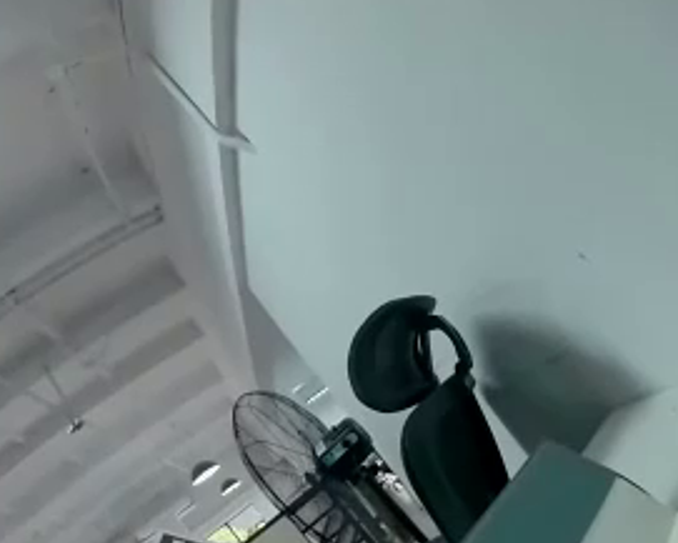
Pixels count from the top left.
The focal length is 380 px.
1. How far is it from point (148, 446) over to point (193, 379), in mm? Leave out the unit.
1158
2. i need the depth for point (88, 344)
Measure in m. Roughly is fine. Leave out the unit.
3.31
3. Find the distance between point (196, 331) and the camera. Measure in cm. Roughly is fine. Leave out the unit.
423
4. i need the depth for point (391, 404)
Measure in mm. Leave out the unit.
531
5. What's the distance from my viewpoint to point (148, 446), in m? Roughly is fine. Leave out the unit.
4.38
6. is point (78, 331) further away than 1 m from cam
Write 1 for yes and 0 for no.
1
